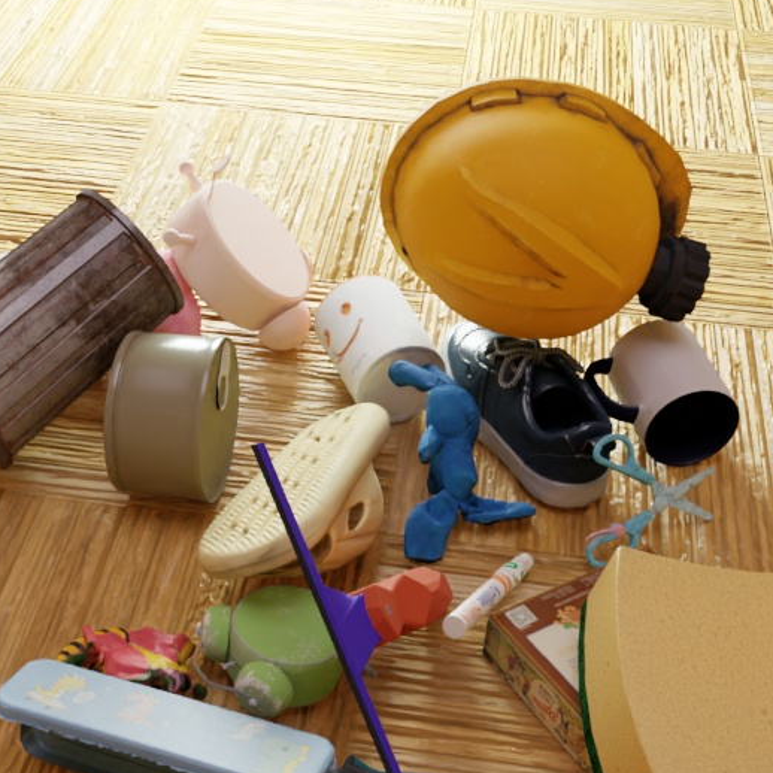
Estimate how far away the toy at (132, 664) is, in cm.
91.4
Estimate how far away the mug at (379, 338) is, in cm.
115.1
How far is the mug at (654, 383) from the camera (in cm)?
111.2
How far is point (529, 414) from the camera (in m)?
1.06
